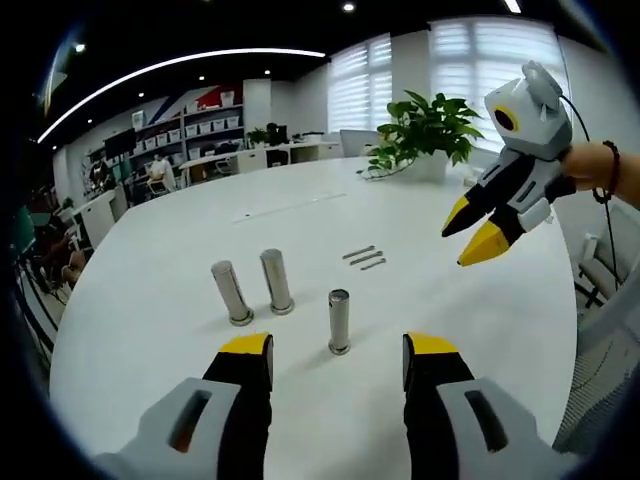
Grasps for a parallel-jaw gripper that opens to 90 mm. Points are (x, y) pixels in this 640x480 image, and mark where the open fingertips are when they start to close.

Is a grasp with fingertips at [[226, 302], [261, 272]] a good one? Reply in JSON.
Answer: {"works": false, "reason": "blocked"}

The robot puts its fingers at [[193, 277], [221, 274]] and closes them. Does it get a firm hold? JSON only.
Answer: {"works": false, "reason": "misses"}

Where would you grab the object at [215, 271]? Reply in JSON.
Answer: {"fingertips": [[213, 295], [248, 292]]}

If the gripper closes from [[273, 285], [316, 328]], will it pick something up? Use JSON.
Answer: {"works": false, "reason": "finger_hits_object"}

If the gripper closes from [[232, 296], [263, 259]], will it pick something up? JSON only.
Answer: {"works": false, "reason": "misses"}

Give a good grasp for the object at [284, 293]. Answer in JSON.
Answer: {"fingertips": [[258, 269], [297, 296]]}

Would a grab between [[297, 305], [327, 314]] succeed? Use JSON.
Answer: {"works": false, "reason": "finger_hits_object"}

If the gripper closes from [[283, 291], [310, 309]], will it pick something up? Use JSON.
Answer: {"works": false, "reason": "misses"}

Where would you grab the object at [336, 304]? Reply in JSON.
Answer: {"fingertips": [[304, 308], [376, 339]]}

